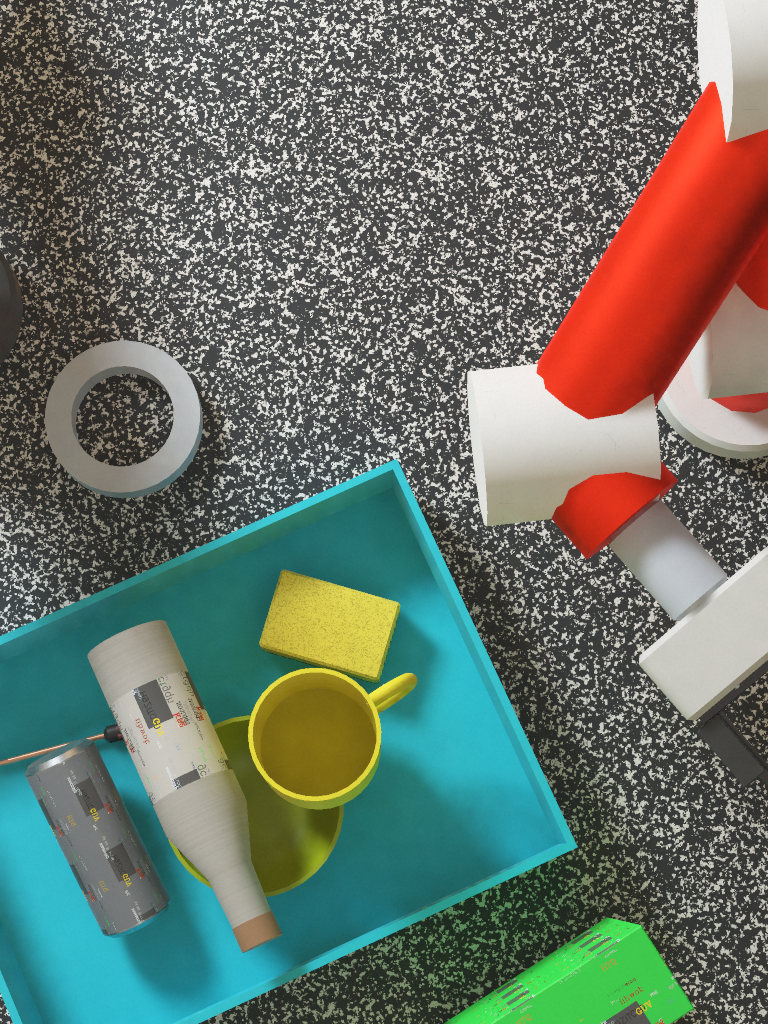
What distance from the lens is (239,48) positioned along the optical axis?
1.604 metres

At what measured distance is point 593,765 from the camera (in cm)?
151.0

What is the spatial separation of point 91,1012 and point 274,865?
167 mm

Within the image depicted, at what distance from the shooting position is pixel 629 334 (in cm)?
128.4

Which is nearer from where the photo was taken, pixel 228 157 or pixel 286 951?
pixel 286 951

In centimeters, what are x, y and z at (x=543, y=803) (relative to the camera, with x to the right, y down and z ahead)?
(11.3, 20.7, 146.8)

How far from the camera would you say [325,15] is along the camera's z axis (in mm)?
1608

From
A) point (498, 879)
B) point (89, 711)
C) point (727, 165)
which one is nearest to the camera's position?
point (727, 165)

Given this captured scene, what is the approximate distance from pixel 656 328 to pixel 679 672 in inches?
8.73

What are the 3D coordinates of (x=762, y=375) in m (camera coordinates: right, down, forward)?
(0.250, -0.090, 1.369)

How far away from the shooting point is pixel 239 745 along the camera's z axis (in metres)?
1.495

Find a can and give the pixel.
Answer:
[98,838]

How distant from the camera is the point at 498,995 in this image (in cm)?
142.6

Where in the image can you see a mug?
[320, 735]

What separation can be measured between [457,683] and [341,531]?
0.142m

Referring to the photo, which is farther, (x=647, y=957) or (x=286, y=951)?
(x=286, y=951)

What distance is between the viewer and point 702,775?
1.509m

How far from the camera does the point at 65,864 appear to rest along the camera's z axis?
1.495 meters

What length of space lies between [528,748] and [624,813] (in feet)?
0.374
